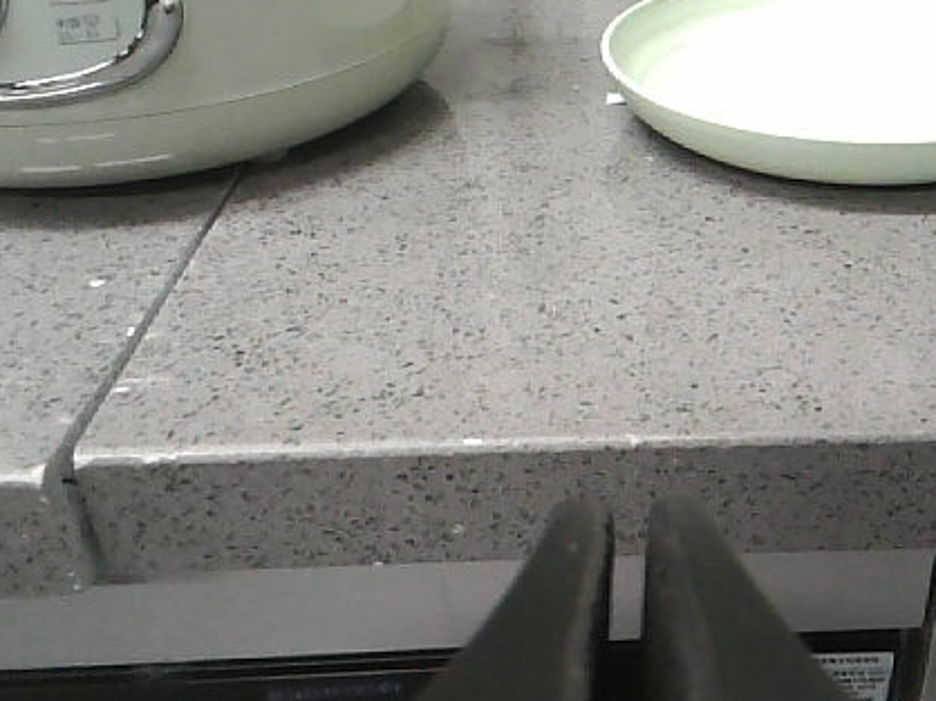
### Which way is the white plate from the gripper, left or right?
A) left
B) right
B)

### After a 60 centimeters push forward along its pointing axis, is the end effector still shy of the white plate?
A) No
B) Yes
A)

